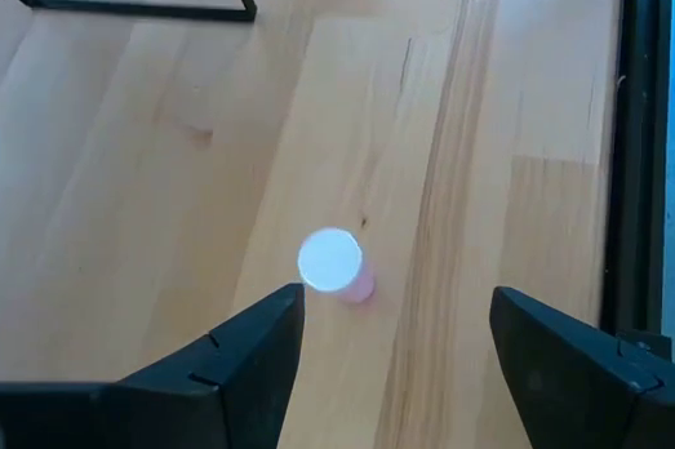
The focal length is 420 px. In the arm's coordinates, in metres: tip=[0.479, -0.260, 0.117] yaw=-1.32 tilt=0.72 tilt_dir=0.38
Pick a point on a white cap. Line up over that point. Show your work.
White cap: at (333, 262)
Where the gripper would land: (407, 350)
Offset right in the image ≈ -0.028 m
Offset up in the image ≈ 0.029 m
Image right, in the arm's axes = (cos(yaw), sin(yaw)) = (cos(-1.32), sin(-1.32)) = (0.248, -0.969)
Image up, in the arm's axes = (-sin(yaw), cos(yaw)) = (0.969, 0.248)
Move = offset right * image right + offset up * image up = -0.028 * (0.248, -0.969) + 0.029 * (0.969, 0.248) = (0.021, 0.034) m
New position = tip + move = (0.479, -0.260) + (0.021, 0.034) = (0.500, -0.226) m
Length of the move = sqrt(0.021^2 + 0.034^2) = 0.040 m
Lined up before moving (within 0.02 m)? 0.040 >= 0.02, so no
